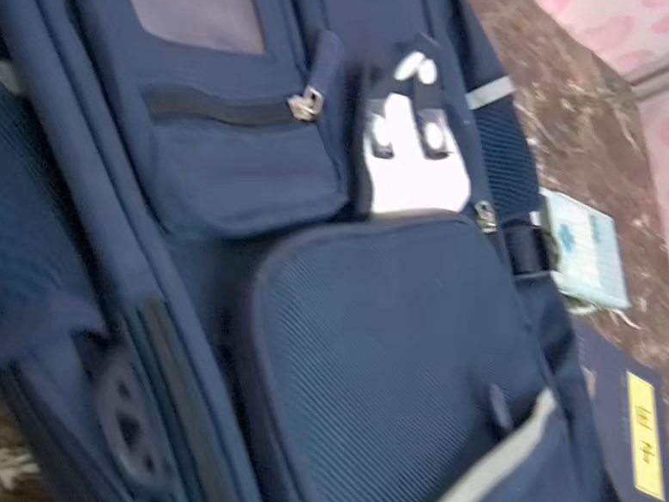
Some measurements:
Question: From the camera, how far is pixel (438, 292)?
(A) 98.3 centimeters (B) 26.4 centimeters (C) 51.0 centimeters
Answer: (B)

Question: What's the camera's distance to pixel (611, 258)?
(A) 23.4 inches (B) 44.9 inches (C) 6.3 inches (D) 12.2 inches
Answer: (A)

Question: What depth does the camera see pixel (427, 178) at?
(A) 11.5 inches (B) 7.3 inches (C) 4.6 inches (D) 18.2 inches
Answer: (A)

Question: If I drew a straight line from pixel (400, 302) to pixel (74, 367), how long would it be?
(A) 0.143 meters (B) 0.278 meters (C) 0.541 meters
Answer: (A)

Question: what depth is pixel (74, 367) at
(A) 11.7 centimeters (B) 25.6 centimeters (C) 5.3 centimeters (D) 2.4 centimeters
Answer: (A)

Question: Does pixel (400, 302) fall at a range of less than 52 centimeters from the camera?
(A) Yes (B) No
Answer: (A)

